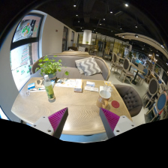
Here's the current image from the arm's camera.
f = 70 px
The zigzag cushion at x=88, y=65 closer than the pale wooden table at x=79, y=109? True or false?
False
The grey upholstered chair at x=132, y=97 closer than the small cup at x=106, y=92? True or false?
False
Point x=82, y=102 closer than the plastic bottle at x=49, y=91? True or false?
False
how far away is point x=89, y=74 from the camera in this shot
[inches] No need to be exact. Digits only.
55
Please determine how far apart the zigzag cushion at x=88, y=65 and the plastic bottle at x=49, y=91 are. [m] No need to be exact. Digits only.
1.11
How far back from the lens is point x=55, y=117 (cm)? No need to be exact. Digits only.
10
